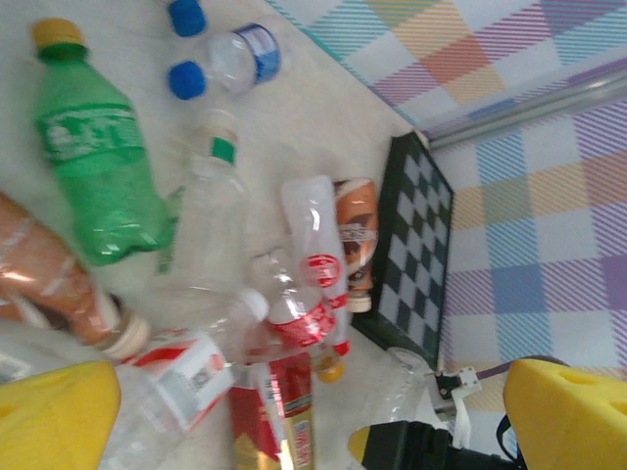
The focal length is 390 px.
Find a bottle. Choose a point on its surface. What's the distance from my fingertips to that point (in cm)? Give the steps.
Where the fingertips would meet: pixel (311, 381), depth ≈ 9.3 cm
Bottle: pixel (85, 121), depth ≈ 23.4 cm
Forward = object depth − fingertip depth = 23.4 − 9.3 = 14.1 cm
Right of the fingertips ≈ -13.7 cm
Down from the fingertips ≈ -10.5 cm
Straight-line distance = √(forward² + right² + down²) = √(14.1² + (-13.7)² + (-10.5)²) = 22.3 cm
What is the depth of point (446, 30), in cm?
55.9
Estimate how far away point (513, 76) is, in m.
0.66
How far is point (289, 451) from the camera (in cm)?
30.5
